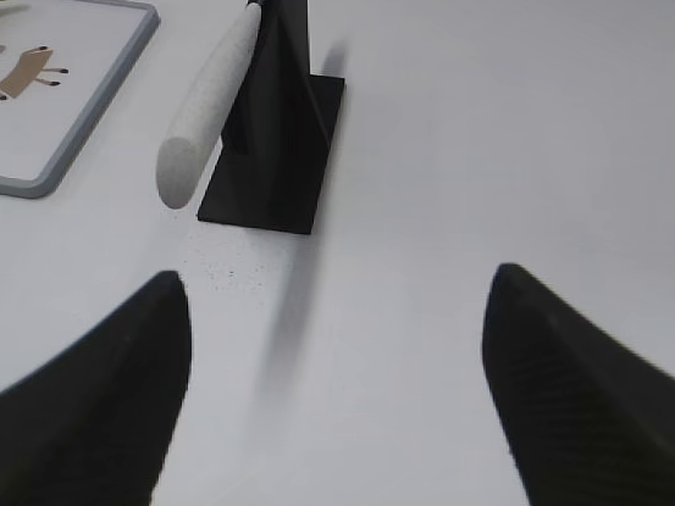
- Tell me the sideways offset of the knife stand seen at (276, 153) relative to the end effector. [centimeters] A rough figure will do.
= 4 to the left
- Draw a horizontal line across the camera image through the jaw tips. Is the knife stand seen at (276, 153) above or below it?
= above
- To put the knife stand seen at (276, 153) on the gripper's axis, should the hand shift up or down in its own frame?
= down
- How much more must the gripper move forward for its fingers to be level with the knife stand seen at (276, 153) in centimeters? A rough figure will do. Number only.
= 28
